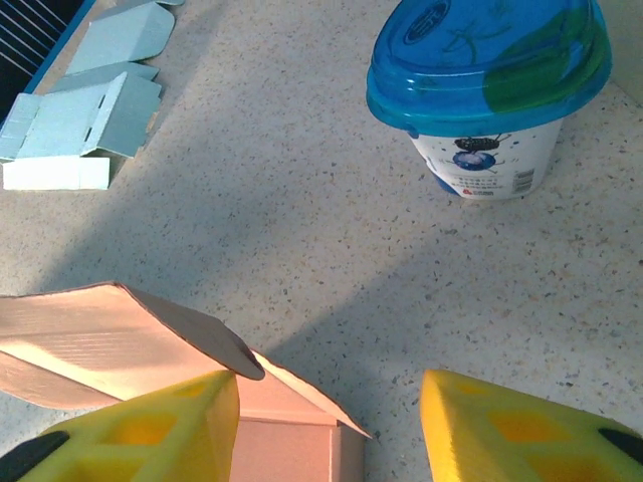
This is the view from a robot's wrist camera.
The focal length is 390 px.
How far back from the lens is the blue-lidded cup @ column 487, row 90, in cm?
15.5 centimeters.
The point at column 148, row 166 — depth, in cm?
41.3 centimeters.
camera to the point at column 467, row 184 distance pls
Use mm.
227 millimeters.
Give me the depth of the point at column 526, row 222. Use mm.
230 millimeters.
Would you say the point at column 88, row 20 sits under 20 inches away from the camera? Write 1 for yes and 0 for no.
0
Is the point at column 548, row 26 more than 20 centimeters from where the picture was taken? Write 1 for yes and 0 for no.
0
